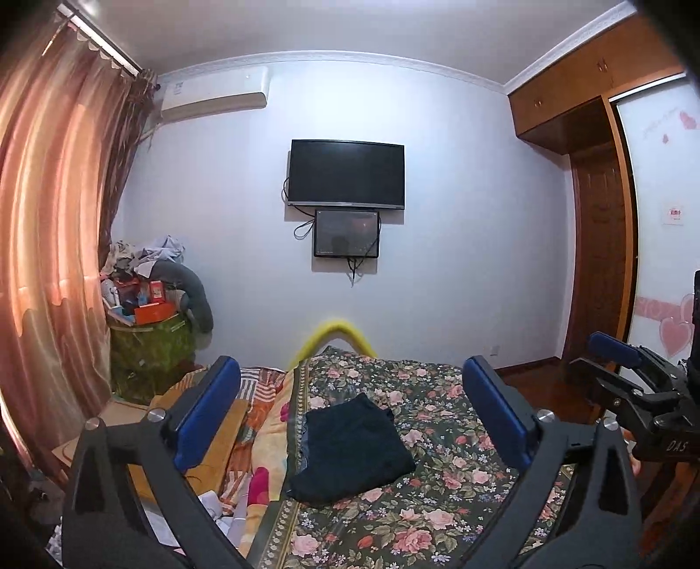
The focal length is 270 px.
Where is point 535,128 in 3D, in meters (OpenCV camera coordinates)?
(1.423, -1.199, 1.462)

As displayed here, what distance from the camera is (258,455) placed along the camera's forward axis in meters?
0.538

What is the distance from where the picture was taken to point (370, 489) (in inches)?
16.70

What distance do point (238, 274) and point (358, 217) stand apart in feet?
2.768

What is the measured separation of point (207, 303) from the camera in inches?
60.49

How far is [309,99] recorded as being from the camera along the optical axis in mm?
1524

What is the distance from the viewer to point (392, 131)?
161.8 centimetres

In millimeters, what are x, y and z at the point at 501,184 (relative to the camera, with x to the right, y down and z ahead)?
(1153, -764, 1752)

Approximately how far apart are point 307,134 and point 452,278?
1.389 meters

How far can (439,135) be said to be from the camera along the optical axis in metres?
1.653

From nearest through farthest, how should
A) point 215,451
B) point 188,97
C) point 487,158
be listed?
1. point 215,451
2. point 188,97
3. point 487,158

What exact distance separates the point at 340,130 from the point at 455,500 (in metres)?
1.900

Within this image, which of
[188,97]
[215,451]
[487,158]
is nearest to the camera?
[215,451]

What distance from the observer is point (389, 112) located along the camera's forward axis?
5.235 ft

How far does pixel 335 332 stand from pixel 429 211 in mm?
1017

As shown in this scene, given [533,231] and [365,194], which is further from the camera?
[533,231]

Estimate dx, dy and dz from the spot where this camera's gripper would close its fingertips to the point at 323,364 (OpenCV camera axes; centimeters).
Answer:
(-10.5, 26.6, 83.7)

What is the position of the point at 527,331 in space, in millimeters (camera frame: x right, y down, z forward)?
(1526, 413, 1952)

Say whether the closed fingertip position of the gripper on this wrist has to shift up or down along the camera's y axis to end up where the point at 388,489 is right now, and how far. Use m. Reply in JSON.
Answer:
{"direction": "down", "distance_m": 0.360}

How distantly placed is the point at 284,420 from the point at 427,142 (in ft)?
6.017

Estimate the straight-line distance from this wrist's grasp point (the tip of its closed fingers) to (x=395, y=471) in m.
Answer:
0.467

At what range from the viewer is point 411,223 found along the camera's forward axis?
5.617 feet

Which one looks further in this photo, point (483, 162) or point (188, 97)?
point (483, 162)

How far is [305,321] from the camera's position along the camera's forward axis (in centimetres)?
171.3

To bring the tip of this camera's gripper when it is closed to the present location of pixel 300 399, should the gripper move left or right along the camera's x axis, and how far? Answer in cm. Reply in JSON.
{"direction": "left", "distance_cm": 16.6}

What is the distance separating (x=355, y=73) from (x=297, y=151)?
2.609ft

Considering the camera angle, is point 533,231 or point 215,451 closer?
point 215,451
